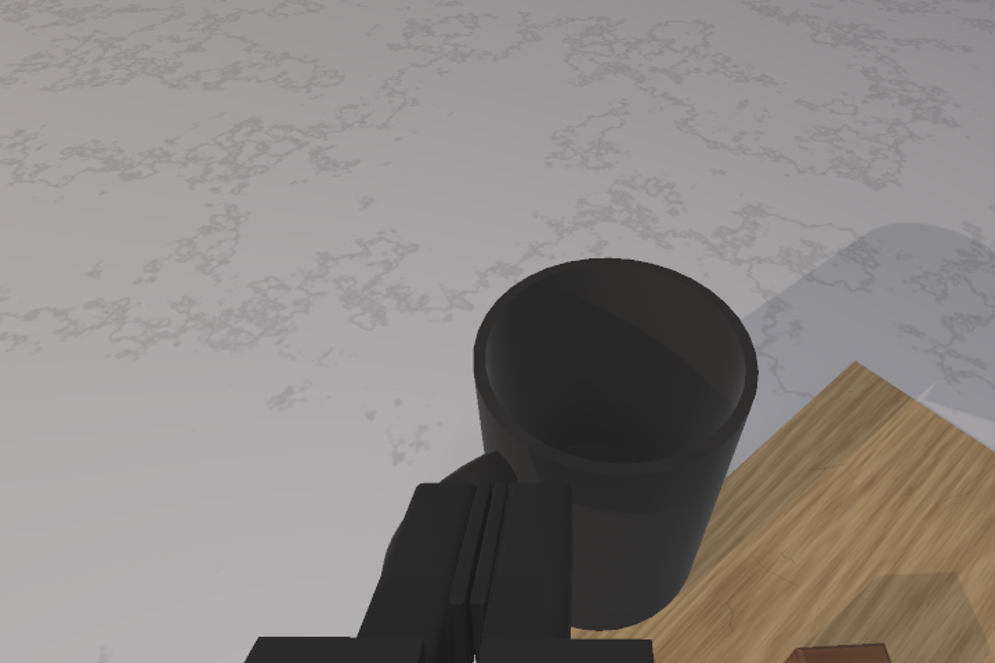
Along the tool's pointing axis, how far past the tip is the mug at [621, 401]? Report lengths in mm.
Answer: Around 99 millimetres.
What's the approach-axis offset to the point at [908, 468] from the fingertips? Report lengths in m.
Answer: Around 0.111 metres.
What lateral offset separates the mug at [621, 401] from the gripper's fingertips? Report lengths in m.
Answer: 0.030 metres to the right.
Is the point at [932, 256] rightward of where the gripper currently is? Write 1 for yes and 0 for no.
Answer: 1
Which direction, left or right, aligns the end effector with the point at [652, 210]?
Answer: Right.
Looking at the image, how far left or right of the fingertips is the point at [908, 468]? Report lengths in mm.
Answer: 138 millimetres to the right.
